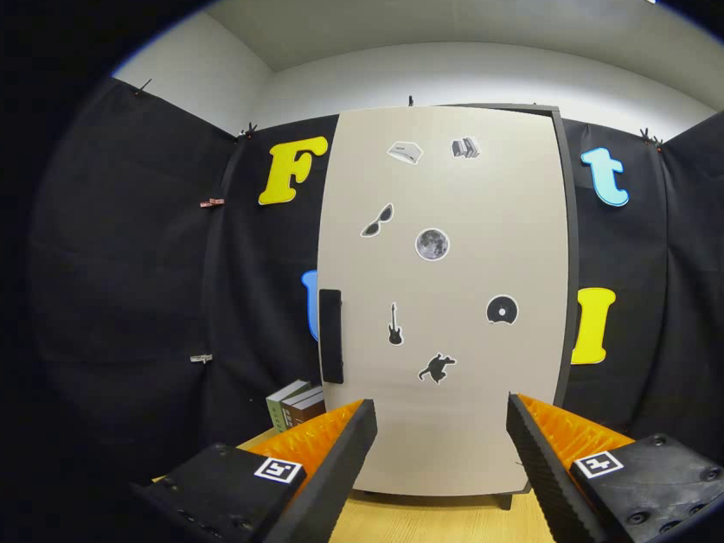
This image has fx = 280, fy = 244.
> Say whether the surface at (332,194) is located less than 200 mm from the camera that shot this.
No.
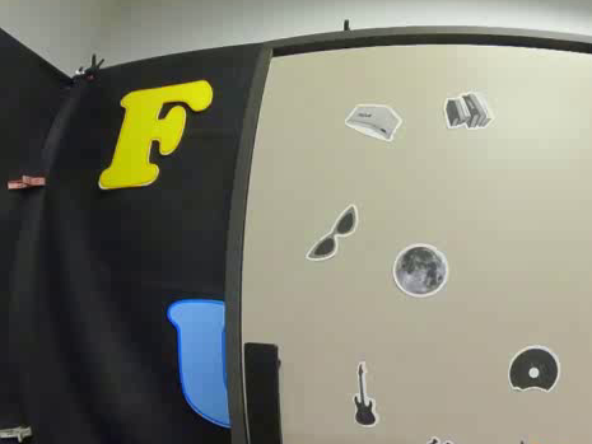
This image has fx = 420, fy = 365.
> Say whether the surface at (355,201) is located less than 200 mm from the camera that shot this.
No.
